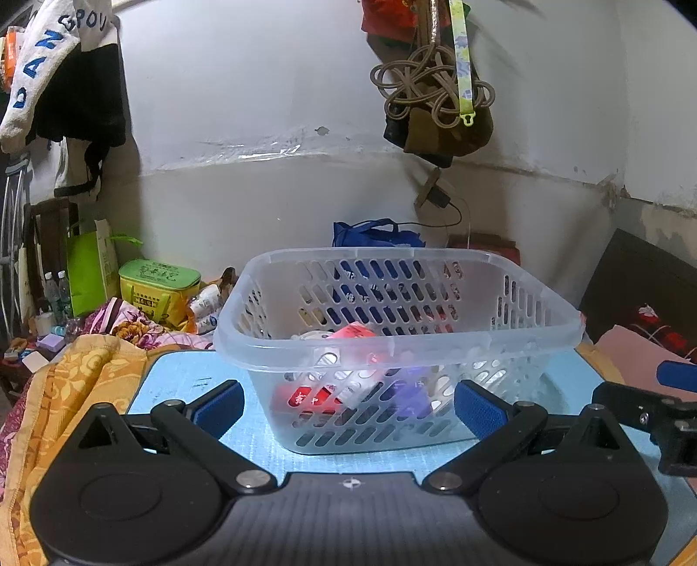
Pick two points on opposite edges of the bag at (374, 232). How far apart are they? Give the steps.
True span ~ 25.0 cm
Endpoints: (333, 232), (415, 232)
Apparent span = 415 - 333 = 82 px
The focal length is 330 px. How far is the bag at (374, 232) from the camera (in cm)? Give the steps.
Distance from the camera = focal length * true span / apparent span = 330 * 25.0 / 82 = 100.6 cm
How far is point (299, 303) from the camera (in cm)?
35.5
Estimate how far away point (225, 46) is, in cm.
69.1
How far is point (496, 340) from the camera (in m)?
0.19
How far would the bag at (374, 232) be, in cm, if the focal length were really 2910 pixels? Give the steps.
Distance from the camera = focal length * true span / apparent span = 2910 * 25.0 / 82 = 887.2 cm
